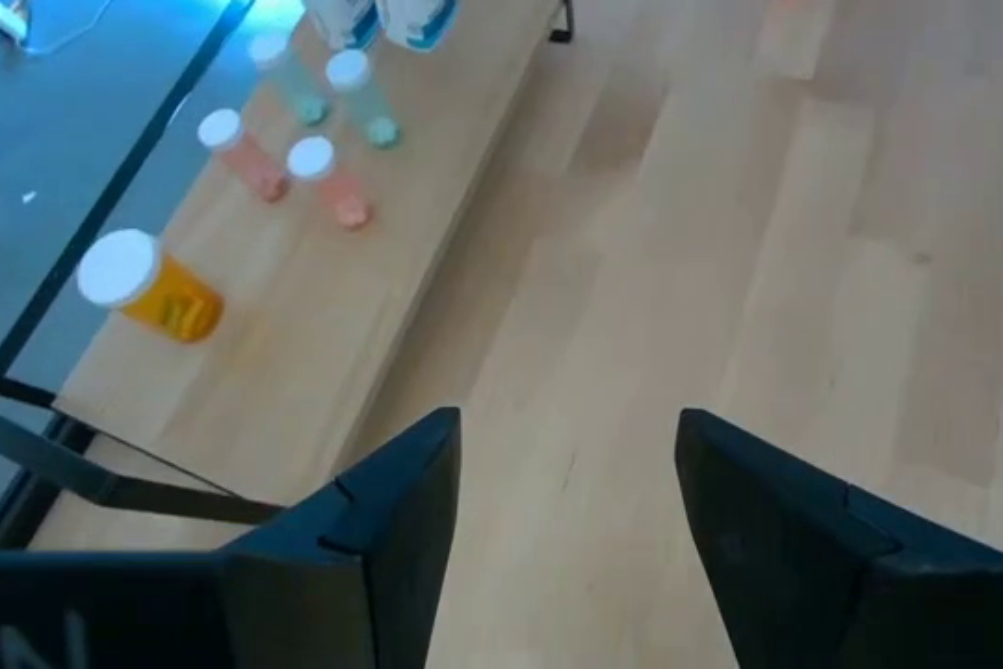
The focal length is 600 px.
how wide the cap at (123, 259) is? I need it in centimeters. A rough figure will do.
5
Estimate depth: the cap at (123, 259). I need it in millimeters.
322
